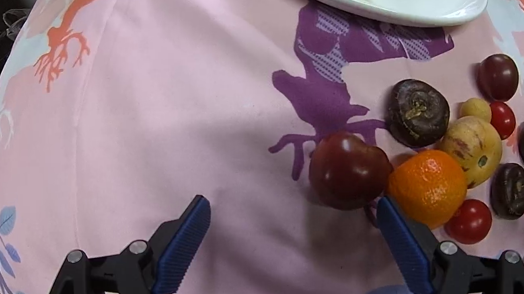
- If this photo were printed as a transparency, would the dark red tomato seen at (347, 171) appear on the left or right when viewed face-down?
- Left
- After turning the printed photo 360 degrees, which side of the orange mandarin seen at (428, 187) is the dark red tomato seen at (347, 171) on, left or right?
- Left
